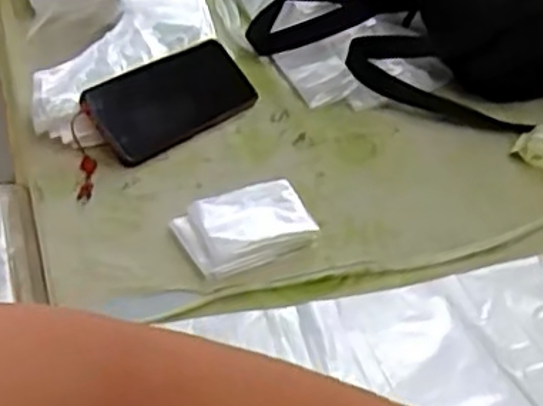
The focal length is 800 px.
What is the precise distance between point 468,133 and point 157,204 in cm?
31.0

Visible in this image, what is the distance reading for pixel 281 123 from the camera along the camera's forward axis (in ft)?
2.484

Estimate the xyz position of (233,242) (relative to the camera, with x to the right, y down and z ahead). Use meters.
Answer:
(-0.029, 0.029, 0.596)

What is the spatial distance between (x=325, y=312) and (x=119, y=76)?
313 millimetres

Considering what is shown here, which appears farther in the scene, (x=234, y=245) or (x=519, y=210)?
(x=519, y=210)

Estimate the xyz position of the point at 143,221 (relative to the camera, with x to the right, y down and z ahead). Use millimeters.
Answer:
(-103, 15, 643)

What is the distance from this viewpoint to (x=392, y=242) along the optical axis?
62.8 centimetres

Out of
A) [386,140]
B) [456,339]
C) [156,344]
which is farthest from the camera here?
[386,140]

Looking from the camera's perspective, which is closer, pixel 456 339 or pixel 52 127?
pixel 456 339

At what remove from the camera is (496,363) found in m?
0.538

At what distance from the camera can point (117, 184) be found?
0.671 meters

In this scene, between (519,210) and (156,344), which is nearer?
(156,344)

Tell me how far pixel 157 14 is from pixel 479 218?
1.235 feet

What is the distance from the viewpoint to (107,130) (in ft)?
2.266

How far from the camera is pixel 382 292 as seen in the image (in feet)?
1.881

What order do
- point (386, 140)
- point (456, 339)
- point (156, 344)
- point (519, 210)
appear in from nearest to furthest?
point (156, 344)
point (456, 339)
point (519, 210)
point (386, 140)

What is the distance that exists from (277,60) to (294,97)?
0.218ft

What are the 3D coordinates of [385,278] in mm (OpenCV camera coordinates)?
(84, 56, 598)

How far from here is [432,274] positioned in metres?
0.604

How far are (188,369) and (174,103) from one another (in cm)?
49.8

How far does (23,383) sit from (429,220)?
45.6 cm

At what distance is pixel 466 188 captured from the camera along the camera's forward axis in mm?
690

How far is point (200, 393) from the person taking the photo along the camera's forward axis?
27.0 centimetres
